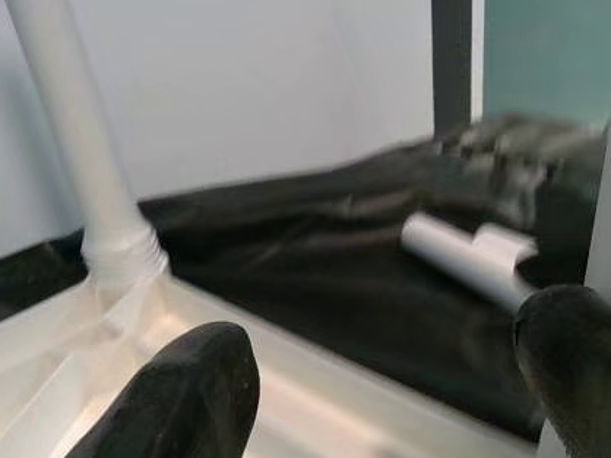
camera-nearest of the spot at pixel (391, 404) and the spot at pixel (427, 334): spot at pixel (391, 404)
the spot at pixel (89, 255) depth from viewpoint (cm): 31.7
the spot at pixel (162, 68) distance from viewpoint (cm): 55.5
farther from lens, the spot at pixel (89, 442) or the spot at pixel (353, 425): spot at pixel (353, 425)
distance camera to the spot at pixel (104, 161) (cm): 31.5
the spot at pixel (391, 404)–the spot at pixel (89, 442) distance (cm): 18.5
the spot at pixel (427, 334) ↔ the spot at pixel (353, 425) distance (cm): 9.8
